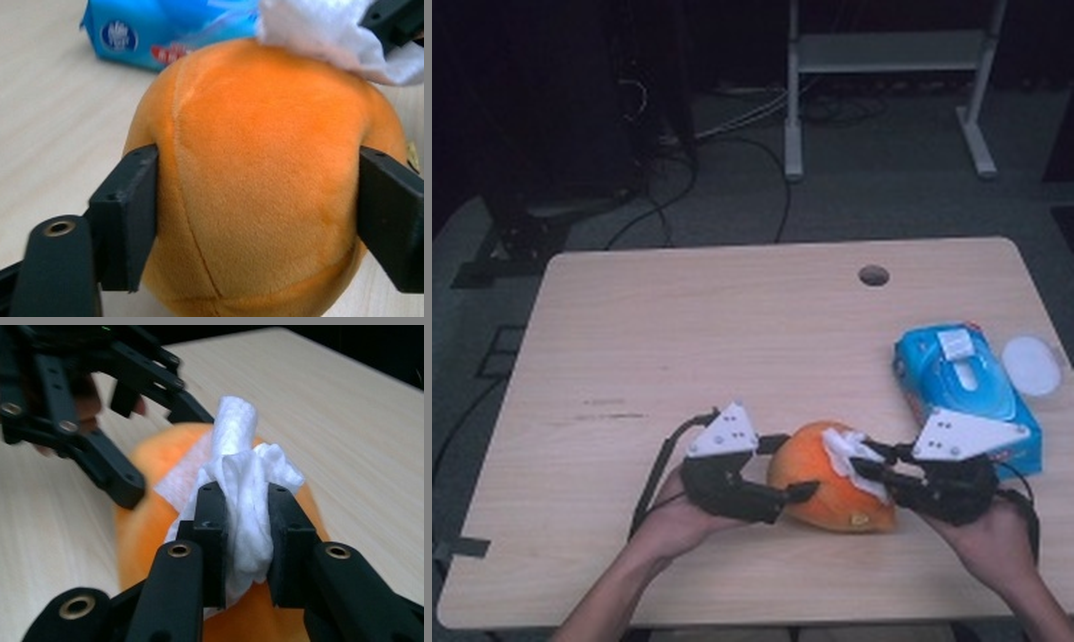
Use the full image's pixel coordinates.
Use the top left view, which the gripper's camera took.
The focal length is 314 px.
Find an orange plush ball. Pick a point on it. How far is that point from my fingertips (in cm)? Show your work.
Where the fingertips would meet: pixel (252, 165), depth ≈ 11.4 cm
Orange plush ball: pixel (260, 180), depth ≈ 7.8 cm
Ahead = object depth − fingertip depth = 7.8 − 11.4 = -3.6 cm
Right of the fingertips ≈ -0.1 cm
Down from the fingertips ≈ 0.2 cm
Distance = √(ahead² + right² + down²) = √((-3.6)² + (-0.1)² + 0.2²) = 3.6 cm
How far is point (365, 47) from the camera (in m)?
0.104
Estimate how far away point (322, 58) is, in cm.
10.9
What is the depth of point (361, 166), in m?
0.085
